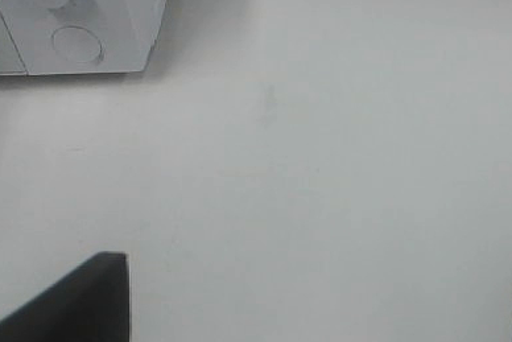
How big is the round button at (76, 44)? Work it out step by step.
Physical span ≈ 3.5 cm
Opposite edges: (53, 44), (100, 44)
Apparent span = 100 - 53 = 47 px
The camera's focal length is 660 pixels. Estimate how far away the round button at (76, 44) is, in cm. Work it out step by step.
Distance from the camera = focal length * physical span / apparent span = 660 * 3.5 / 47 = 49.1 cm
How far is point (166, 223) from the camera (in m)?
0.437
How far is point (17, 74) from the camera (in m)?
0.523
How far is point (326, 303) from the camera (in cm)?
39.2
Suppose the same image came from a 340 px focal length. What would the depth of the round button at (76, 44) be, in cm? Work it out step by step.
Distance from the camera = focal length * physical span / apparent span = 340 * 3.5 / 47 = 25.3 cm
